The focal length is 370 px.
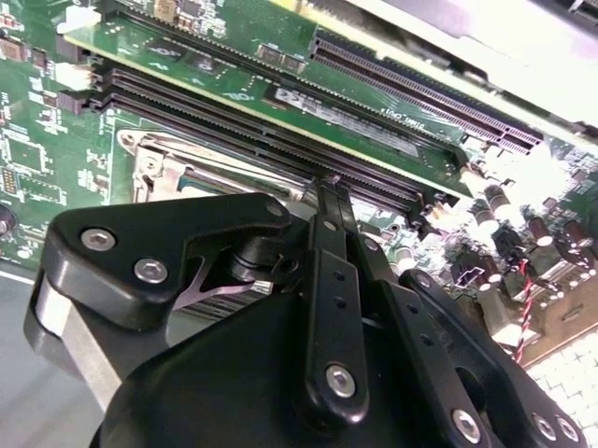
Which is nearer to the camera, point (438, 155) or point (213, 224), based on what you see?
point (213, 224)

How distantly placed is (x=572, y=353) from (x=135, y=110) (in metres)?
0.21

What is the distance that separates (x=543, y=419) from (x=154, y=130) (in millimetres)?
158

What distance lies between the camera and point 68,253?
0.224 feet

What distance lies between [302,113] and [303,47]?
0.03m

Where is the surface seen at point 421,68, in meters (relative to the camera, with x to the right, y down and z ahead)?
(0.021, -0.026, 0.061)

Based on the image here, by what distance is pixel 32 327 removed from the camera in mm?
79

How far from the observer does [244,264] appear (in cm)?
10.9

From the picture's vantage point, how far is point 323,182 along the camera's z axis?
0.15m

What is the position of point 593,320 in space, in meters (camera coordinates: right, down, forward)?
(0.126, 0.042, 0.156)

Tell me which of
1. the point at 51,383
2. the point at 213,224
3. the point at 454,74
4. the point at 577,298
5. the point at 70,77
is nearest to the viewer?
the point at 454,74

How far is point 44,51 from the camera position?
0.448ft

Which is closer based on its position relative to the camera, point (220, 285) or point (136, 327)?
point (136, 327)

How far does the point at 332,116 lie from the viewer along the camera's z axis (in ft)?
0.41

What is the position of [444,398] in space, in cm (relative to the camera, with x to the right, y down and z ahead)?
(2.7, 3.3, 6.8)

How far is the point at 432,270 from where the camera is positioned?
0.19m

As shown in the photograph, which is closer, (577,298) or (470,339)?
(470,339)

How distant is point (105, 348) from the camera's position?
0.07 m

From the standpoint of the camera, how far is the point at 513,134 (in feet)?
0.43

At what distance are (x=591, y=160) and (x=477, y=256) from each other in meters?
0.06

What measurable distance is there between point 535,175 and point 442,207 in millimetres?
42

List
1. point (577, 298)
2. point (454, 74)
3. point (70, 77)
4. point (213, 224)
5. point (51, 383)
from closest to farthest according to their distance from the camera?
1. point (454, 74)
2. point (213, 224)
3. point (70, 77)
4. point (577, 298)
5. point (51, 383)
